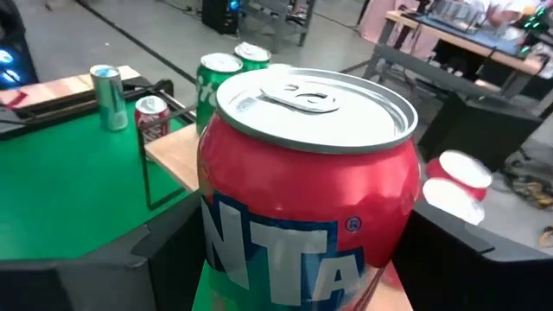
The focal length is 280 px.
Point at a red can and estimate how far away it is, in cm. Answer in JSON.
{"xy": [308, 163], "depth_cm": 6.3}
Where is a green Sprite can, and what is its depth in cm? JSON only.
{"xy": [254, 55], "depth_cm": 41.7}
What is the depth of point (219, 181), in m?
0.070
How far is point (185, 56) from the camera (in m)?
2.734
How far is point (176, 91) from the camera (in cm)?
225.5
